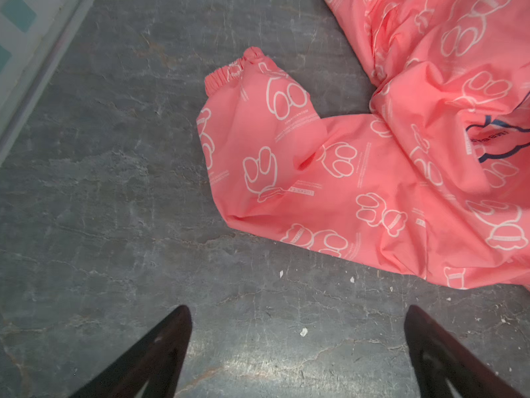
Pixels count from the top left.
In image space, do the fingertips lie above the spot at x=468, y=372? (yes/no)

yes

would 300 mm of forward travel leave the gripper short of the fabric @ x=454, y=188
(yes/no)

no

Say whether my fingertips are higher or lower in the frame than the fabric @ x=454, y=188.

lower

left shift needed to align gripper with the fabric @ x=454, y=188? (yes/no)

no

